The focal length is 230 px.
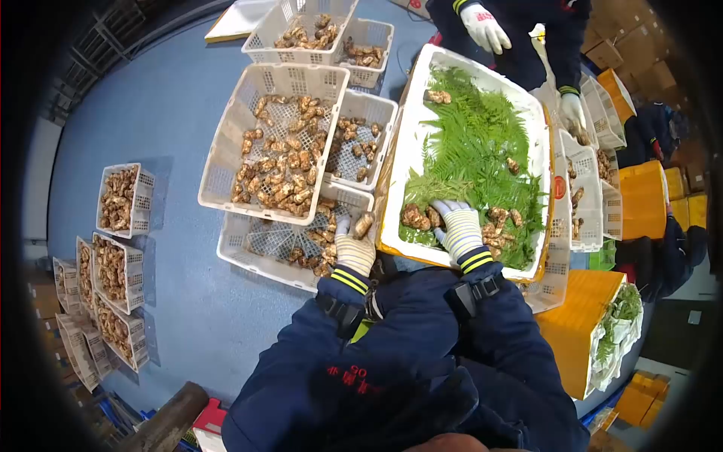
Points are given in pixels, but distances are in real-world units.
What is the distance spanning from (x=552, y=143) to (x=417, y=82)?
467 mm

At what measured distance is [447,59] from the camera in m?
0.533

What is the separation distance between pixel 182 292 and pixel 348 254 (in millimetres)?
997

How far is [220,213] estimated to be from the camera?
2.781 ft

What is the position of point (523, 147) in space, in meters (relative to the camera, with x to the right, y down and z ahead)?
(0.452, -0.230, 0.564)

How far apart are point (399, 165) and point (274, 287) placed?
698 millimetres

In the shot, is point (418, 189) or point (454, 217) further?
point (418, 189)

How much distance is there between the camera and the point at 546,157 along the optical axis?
1.753ft

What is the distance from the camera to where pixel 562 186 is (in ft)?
2.198

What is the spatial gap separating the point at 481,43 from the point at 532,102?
329mm

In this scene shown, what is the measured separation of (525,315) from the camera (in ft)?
1.056

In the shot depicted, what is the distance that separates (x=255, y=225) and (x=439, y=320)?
2.522 feet

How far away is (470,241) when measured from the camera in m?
0.442

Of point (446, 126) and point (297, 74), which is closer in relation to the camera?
point (446, 126)

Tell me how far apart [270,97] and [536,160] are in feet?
3.030

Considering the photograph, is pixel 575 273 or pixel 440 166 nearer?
pixel 440 166

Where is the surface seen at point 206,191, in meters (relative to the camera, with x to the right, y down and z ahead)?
(-0.486, -0.094, 0.534)

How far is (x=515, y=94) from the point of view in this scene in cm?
56.2

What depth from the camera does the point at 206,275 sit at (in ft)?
2.641

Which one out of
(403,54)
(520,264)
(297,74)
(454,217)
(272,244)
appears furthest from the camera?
(403,54)

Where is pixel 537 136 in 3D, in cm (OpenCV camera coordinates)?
(52.3, -28.0, 56.3)

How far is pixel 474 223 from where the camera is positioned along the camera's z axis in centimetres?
44.9

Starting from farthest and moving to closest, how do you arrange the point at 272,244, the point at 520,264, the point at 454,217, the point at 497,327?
1. the point at 272,244
2. the point at 520,264
3. the point at 454,217
4. the point at 497,327
